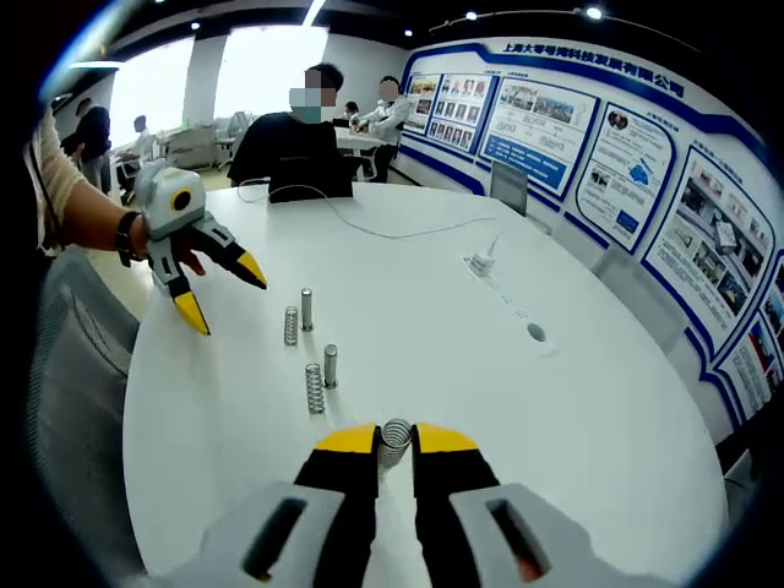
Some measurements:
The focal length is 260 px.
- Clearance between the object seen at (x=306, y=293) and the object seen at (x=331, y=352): 7.0 centimeters
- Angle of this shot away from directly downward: 52 degrees
